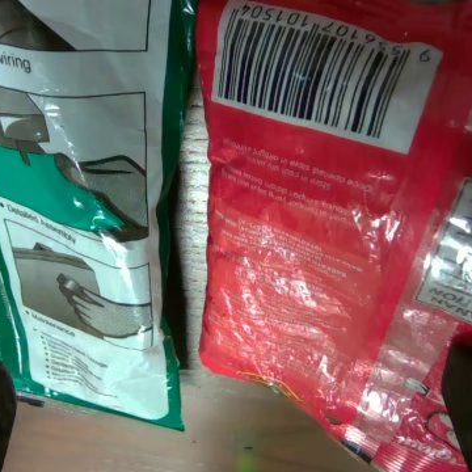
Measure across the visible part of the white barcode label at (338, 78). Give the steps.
Physical span ~ 4.2 cm
Endpoints: (218, 46), (424, 102)
Span in the image = sqrt((424 - 218)**2 + (102 - 46)**2) = 213 px
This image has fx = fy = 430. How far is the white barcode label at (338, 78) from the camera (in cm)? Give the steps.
Distance from the camera = focal length * physical span / span in the image = 430 * 4.2 / 213 = 8.5 cm
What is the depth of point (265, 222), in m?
0.101
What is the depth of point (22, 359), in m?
0.175
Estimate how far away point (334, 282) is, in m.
0.103
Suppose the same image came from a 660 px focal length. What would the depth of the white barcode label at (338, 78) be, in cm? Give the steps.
Distance from the camera = focal length * physical span / span in the image = 660 * 4.2 / 213 = 13.0 cm
